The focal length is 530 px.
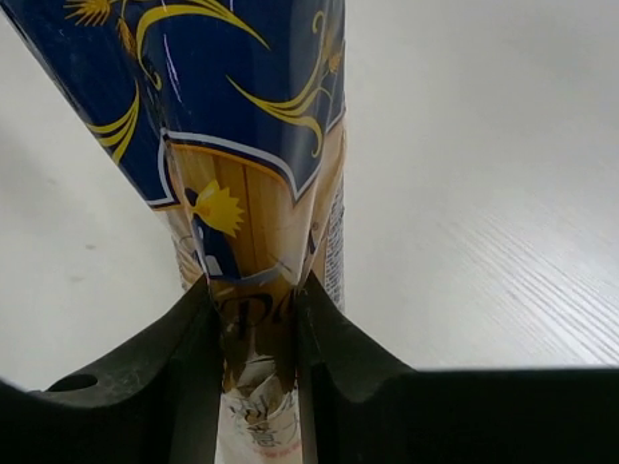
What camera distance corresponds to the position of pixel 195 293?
0.119m

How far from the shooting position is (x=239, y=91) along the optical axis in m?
0.081

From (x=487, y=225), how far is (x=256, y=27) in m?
0.298

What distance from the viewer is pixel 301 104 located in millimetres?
88

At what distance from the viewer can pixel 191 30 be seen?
75 millimetres

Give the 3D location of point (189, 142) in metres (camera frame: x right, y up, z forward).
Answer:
(-0.019, 0.014, 0.084)

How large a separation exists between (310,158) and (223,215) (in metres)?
0.019

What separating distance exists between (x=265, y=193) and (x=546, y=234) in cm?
29.2

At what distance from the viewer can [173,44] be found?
0.076 m

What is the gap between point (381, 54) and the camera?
387 millimetres

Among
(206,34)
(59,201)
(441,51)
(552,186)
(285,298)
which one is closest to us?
(206,34)

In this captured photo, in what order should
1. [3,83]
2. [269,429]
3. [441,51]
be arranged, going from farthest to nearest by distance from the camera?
[3,83] > [441,51] > [269,429]

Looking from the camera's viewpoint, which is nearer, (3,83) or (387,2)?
(387,2)

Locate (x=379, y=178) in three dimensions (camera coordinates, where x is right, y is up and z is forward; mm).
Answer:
(48, 37, 368)

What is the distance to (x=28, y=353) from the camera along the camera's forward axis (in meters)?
0.392

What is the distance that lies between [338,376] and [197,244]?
3.8 centimetres

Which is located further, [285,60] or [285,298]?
[285,298]

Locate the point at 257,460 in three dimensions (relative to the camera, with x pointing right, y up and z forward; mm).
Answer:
(-14, -62, 145)

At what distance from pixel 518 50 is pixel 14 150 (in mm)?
407

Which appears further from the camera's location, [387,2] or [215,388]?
[387,2]

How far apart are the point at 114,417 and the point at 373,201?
0.322 m

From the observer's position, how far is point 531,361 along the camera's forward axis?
0.326 metres

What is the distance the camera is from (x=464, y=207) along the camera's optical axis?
35.2cm
